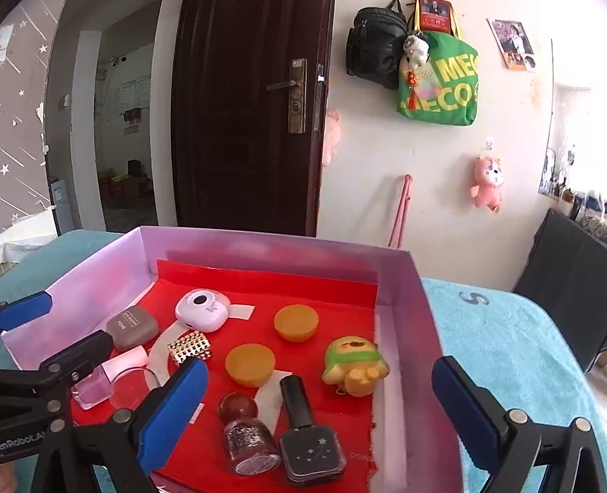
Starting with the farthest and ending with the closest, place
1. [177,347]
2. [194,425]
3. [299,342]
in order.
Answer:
[299,342], [177,347], [194,425]

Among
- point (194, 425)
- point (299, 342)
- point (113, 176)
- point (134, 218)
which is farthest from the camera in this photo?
point (113, 176)

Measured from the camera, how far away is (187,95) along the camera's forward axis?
1.024 m

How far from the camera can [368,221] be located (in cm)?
121.0

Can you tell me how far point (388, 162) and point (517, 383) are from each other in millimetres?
1052

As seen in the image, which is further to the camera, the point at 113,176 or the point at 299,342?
the point at 113,176

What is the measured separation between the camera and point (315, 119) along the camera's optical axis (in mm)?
802

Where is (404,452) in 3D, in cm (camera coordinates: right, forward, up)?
(6.3, 12.6, -12.9)

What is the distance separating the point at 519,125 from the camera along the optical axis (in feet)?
2.770

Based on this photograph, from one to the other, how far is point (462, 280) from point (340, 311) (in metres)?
1.219

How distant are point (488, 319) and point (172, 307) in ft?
1.150

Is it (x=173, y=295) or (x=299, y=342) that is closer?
(x=299, y=342)

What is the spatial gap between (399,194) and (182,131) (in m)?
1.033

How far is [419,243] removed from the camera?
3.874ft

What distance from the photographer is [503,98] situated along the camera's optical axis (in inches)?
32.25

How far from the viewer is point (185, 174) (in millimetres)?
1196

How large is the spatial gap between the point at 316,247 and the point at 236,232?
0.270ft

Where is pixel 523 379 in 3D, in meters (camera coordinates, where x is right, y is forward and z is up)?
(0.204, 0.167, -0.116)

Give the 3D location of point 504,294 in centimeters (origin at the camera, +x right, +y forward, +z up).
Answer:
(28.1, 30.1, -5.9)

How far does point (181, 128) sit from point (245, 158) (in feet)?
1.471

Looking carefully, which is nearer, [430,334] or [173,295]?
[430,334]

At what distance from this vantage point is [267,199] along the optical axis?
3.260ft

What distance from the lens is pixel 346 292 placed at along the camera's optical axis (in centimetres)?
25.8
